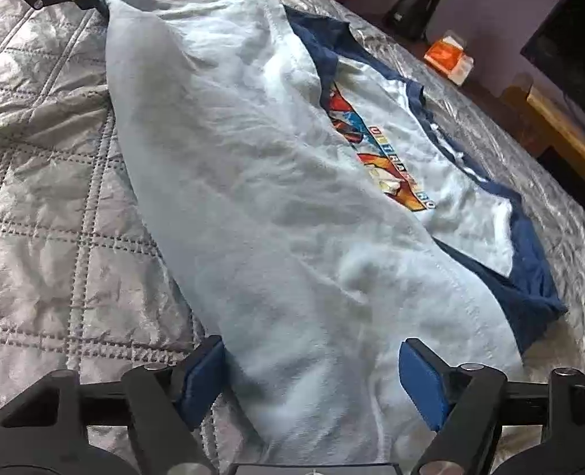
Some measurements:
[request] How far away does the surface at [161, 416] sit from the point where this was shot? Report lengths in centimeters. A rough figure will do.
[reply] 7 centimetres
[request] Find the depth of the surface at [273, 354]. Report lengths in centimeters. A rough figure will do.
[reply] 13 centimetres
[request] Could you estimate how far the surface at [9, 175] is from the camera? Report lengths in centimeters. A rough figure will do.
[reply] 15 centimetres
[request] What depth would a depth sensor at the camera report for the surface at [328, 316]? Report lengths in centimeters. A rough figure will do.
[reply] 14 centimetres
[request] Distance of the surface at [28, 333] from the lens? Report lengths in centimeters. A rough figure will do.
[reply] 11 centimetres
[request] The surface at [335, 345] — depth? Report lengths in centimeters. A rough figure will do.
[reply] 14 centimetres
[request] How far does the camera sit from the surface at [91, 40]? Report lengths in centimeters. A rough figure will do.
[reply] 23 centimetres
